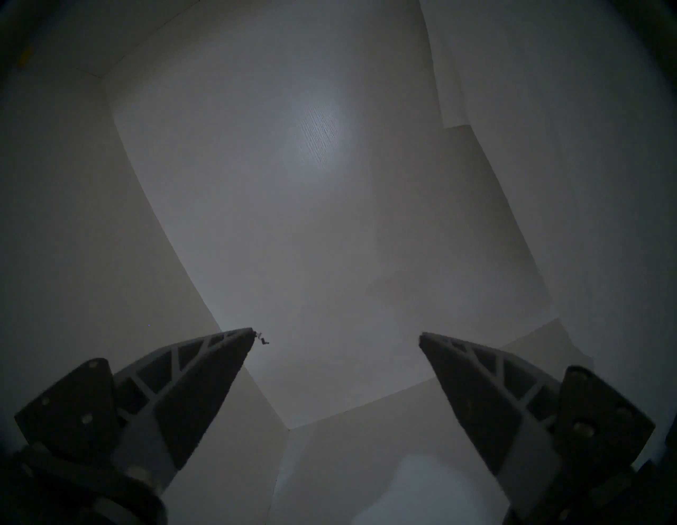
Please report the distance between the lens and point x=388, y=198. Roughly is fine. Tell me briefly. Its depth is about 0.48 m.
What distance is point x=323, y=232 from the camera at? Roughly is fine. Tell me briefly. Depth: 0.50 m.
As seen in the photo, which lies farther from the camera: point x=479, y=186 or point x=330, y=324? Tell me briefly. Farther: point x=330, y=324
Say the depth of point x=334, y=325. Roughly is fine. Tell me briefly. Roughly 0.55 m.
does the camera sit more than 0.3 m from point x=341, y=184 Yes.
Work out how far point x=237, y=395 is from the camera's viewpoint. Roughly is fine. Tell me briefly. Roughly 0.52 m from the viewpoint.
